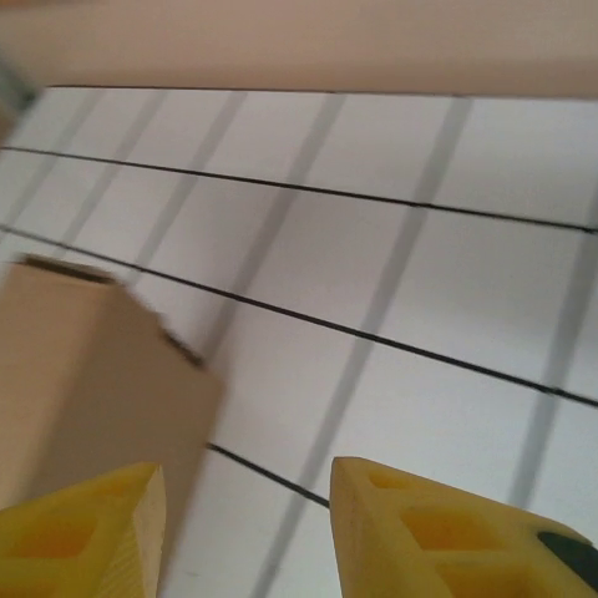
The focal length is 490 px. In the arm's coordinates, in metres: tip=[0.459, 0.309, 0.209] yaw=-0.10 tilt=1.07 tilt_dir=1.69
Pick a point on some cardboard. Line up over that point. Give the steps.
Cardboard: at (74, 389)
Going straight down, the gripper lands at: (390, 562)
Error right in the image ≈ -0.080 m
Error up in the image ≈ 0.047 m
Image right, in the arm's axes = (cos(yaw), sin(yaw)) = (cos(-0.10), sin(-0.10)) = (0.995, -0.100)
Image up, in the arm's axes = (-sin(yaw), cos(yaw)) = (0.100, 0.995)
Move = error right × image right + error up × image up = -0.080 × (0.995, -0.100) + 0.047 × (0.100, 0.995) = (-0.075, 0.055) m
New position = tip + move = (0.459, 0.309) + (-0.075, 0.055) = (0.384, 0.364) m
Length of the move = √((-0.075)² + 0.055²) = 0.093 m
Already lined up (within 0.02 m)? 0.093 ≥ 0.02, so no
